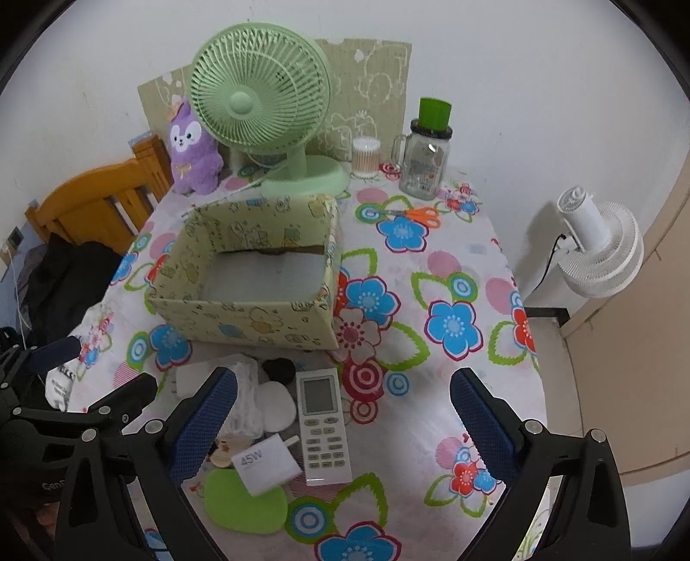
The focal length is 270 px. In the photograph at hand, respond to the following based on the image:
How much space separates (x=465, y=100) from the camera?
394 mm

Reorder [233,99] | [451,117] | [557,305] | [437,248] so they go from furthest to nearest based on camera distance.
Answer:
1. [557,305]
2. [451,117]
3. [437,248]
4. [233,99]

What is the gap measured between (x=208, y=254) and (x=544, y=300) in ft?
4.508

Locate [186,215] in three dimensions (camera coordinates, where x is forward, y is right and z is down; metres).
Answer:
(0.452, -0.316, -0.160)

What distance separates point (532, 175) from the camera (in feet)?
1.663

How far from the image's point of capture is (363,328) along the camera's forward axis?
31.6 cm

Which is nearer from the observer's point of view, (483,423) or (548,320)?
(483,423)

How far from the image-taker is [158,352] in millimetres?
294

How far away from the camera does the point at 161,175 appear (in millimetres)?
496

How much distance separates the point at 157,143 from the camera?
1.435 ft

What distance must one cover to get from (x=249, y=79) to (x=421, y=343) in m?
0.384

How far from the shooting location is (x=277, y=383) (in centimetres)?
26.5

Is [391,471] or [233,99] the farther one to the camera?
[233,99]

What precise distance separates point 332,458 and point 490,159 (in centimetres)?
66.2

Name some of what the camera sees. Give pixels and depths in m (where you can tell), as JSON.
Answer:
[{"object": "yellow patterned box", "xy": [242, 315], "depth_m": 0.227}, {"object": "green flat case", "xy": [244, 501], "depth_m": 0.197}, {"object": "swab jar", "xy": [365, 158], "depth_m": 0.459}, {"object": "white fan", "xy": [600, 250]}, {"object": "white remote", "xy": [321, 425], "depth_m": 0.237}]

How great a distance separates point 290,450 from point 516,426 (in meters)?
0.236

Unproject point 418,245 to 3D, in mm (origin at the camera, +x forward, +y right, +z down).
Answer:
(391, 116, -77)

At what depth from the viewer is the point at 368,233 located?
0.405m
